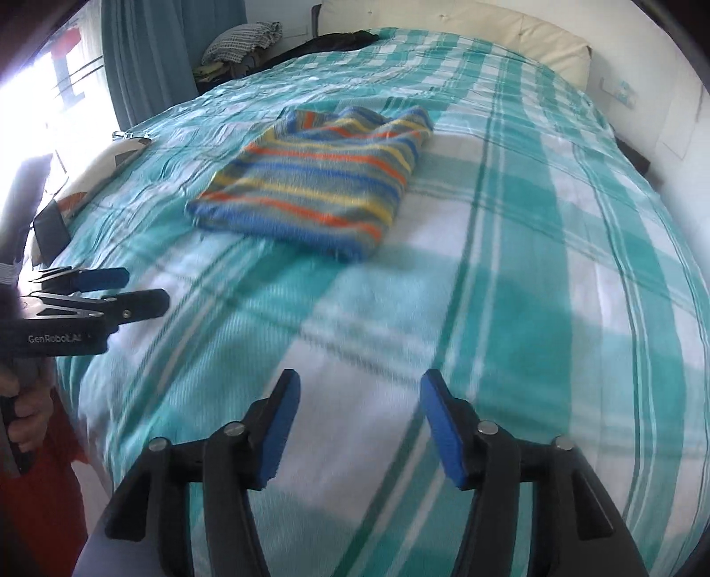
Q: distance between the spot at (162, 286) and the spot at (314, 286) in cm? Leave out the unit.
13.0
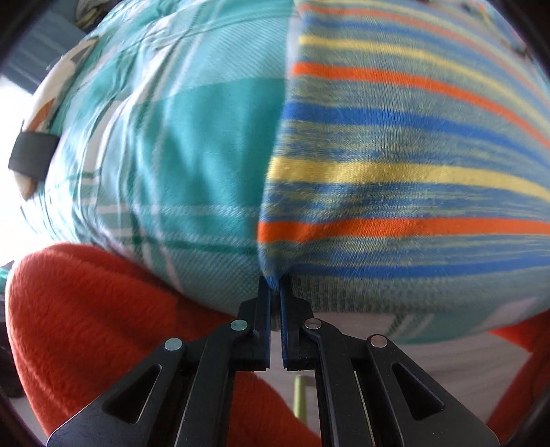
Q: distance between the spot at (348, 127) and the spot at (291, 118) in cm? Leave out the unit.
2.2
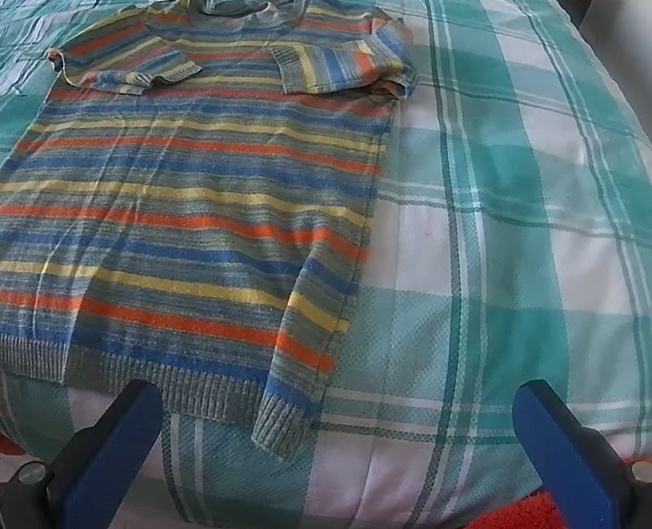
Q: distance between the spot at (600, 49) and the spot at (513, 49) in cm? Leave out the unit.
149.5
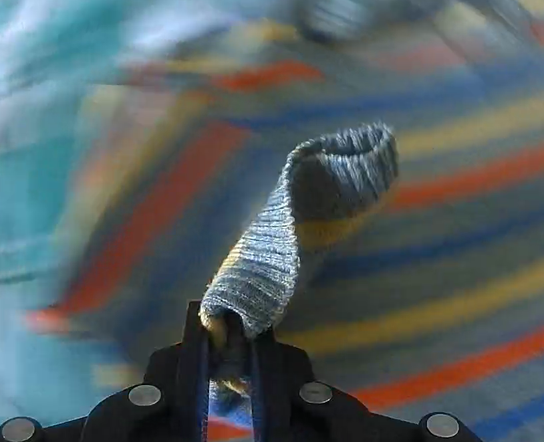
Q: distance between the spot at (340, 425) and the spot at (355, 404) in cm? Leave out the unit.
0.8
